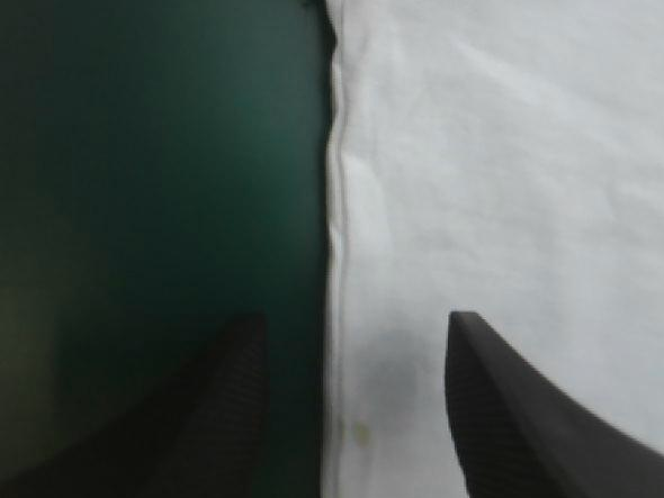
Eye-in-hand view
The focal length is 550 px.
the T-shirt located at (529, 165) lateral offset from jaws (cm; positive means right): +4.2
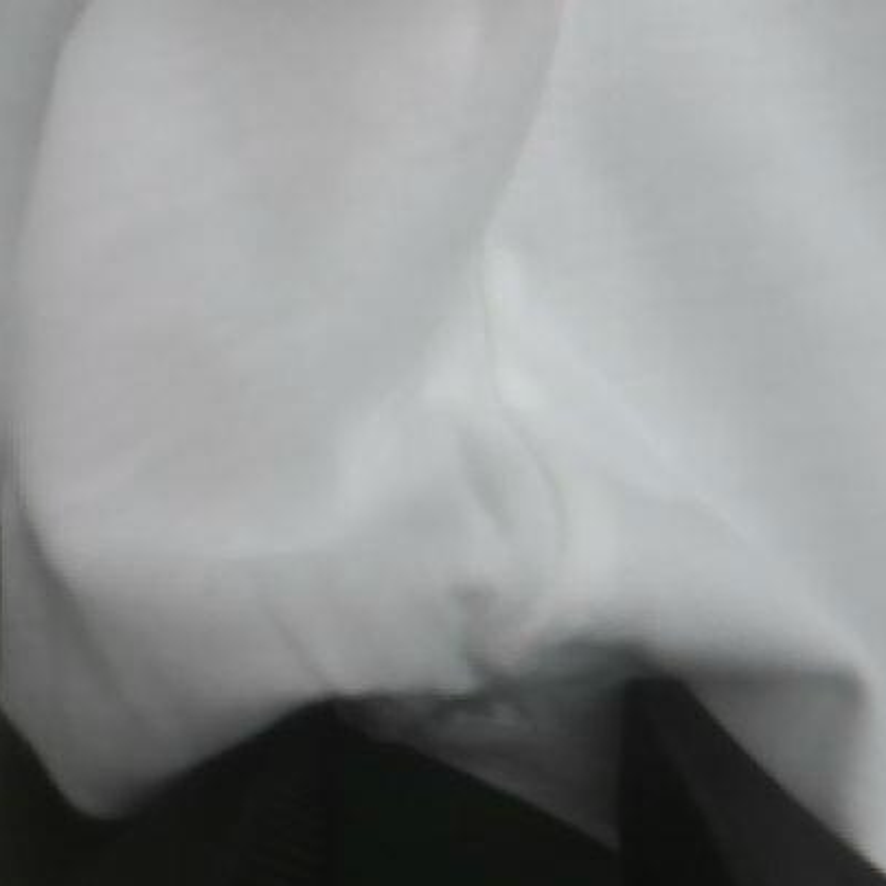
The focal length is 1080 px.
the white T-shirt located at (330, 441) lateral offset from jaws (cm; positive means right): -1.7
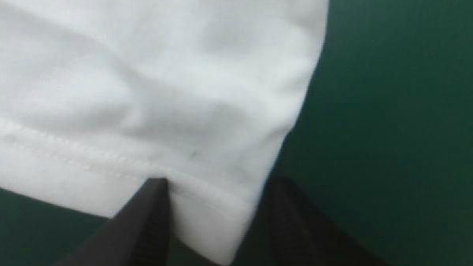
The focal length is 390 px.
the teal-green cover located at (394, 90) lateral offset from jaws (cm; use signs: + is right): +4.4
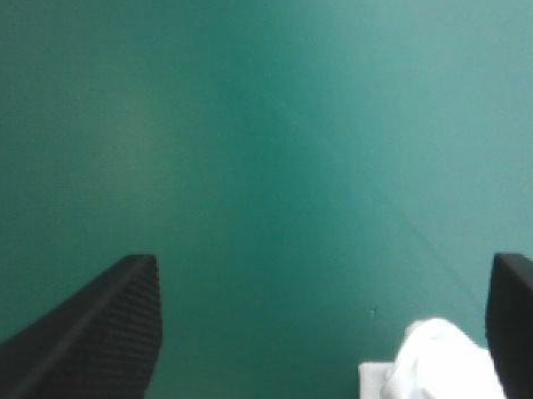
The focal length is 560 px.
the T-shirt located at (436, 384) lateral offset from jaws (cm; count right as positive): +3.9
